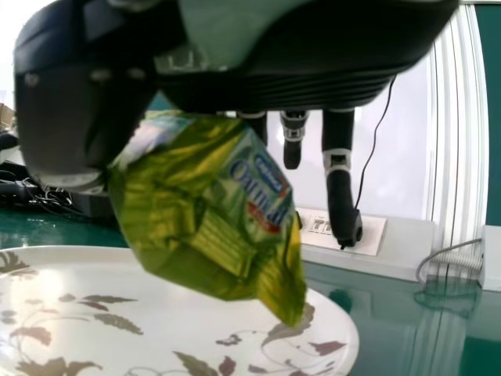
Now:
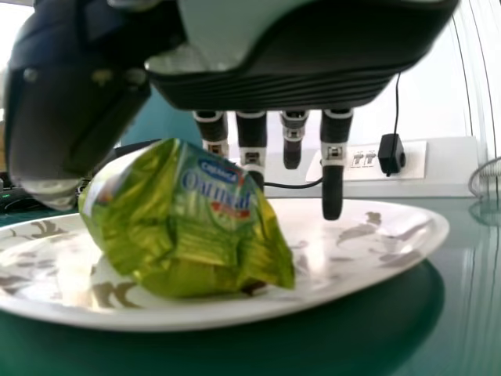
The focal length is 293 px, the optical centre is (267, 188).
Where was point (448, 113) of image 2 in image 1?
[412, 195]
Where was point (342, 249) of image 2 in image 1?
[266, 352]
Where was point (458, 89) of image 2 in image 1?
[427, 174]
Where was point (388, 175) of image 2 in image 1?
[343, 247]
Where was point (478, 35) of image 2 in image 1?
[458, 124]
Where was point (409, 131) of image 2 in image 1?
[372, 205]
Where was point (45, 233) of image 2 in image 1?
[10, 264]
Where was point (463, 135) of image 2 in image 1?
[422, 218]
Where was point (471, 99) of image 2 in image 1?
[437, 186]
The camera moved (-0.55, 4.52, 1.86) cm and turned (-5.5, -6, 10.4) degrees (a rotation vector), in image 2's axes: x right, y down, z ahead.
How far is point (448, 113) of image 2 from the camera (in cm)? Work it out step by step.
In image 1: (412, 195)
Lens distortion: too large to triangulate
Depth by eye ≈ 45.9 cm
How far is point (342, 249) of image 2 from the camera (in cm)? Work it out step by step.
In image 1: (266, 352)
Lens distortion: too large to triangulate
Depth by eye ≈ 14.0 cm
